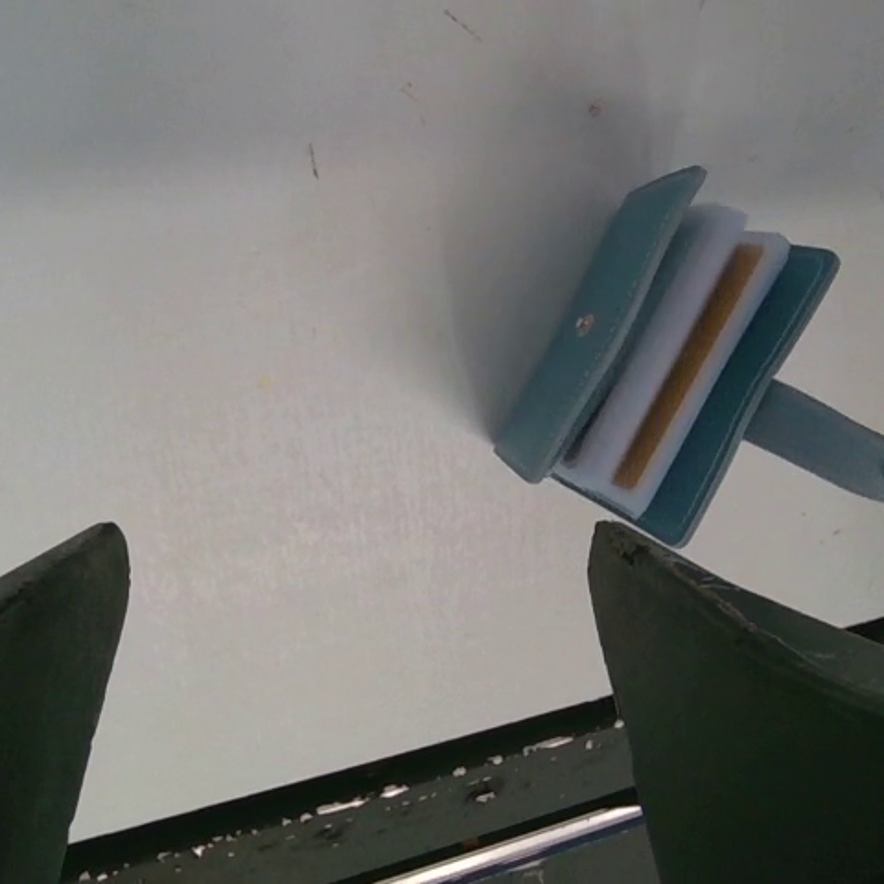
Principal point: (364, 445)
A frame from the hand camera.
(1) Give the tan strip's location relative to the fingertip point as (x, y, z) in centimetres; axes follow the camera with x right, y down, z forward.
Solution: (11.1, -7.3, 7.5)
